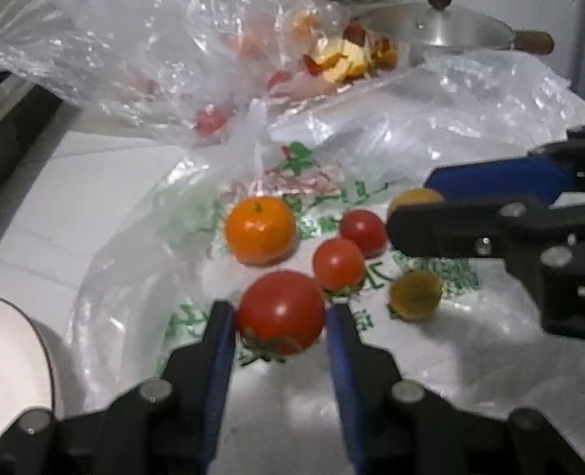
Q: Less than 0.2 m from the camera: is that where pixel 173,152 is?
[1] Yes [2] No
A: [2]
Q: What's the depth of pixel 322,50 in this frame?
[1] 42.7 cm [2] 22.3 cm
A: [1]
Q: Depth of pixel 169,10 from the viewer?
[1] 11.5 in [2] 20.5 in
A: [1]
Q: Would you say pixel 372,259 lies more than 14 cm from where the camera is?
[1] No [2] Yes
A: [2]
